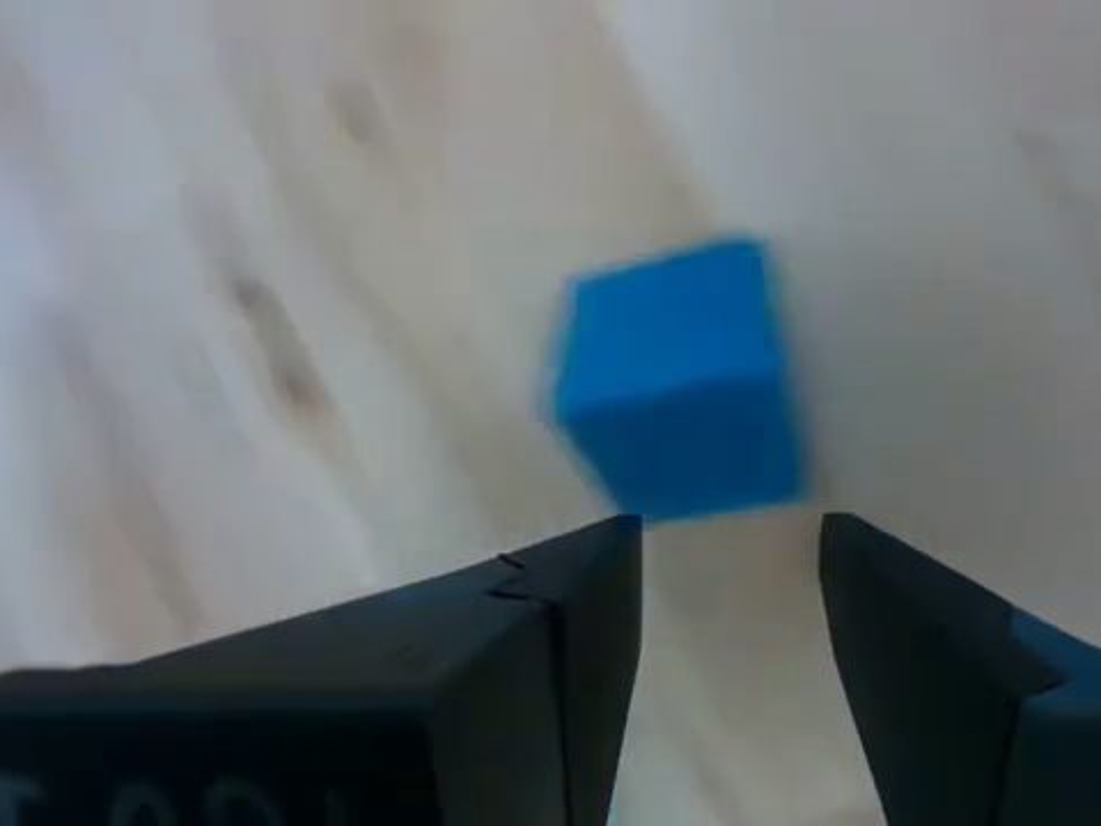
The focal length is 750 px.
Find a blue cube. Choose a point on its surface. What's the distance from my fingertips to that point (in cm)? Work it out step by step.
Where the fingertips would meet: pixel (730, 550), depth ≈ 11.0 cm
Blue cube: pixel (670, 398), depth ≈ 9.5 cm
Ahead = object depth − fingertip depth = 9.5 − 11.0 = -1.5 cm
Right of the fingertips ≈ -0.9 cm
Down from the fingertips ≈ -2.2 cm
Straight-line distance = √(ahead² + right² + down²) = √((-1.5)² + (-0.9)² + (-2.2)²) = 2.8 cm
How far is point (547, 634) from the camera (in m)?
0.066
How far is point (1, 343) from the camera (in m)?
0.160
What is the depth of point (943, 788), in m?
0.069
